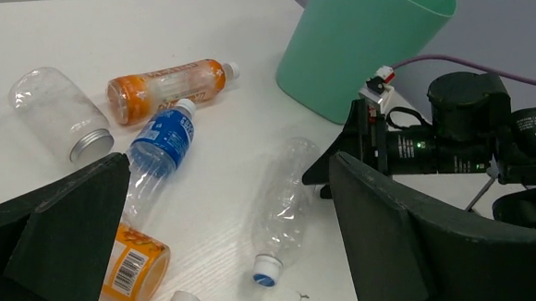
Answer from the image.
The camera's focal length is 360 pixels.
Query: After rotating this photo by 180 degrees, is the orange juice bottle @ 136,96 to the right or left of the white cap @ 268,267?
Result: Right.
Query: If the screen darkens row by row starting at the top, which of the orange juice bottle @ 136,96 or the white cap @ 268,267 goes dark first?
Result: The orange juice bottle.
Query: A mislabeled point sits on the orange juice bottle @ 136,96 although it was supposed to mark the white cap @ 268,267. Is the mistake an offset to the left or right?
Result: Left.
